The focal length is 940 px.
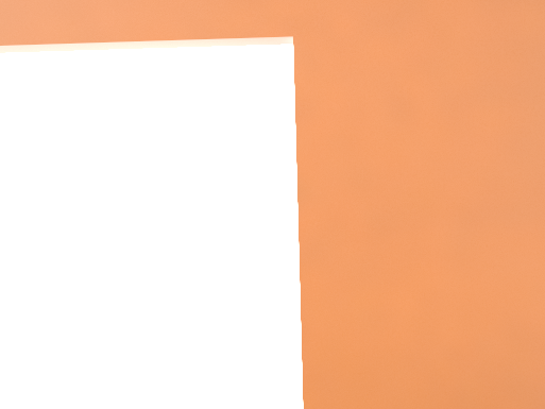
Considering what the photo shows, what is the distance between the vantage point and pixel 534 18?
3.33 metres

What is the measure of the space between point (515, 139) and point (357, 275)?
28.7 inches

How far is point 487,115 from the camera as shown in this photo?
3.30m

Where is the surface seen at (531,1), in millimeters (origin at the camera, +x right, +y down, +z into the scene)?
(916, -716, 3338)

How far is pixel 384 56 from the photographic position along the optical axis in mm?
3333

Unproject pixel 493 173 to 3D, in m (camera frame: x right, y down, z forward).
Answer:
(0.77, -0.11, 3.28)

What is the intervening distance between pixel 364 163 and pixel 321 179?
162 millimetres

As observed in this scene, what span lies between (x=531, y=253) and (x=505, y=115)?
0.49 meters

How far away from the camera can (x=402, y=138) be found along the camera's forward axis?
3303 mm

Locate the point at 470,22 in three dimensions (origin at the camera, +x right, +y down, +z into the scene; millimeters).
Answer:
(698, -641, 3337)

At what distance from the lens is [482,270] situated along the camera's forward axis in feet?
10.7

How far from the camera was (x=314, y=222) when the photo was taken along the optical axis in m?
3.28

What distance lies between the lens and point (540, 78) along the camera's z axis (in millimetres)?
3310

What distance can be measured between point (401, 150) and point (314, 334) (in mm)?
708

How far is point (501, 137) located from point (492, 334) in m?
0.68

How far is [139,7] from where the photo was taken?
3.38 m

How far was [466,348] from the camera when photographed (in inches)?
127

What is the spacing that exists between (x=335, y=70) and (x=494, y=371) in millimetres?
1182
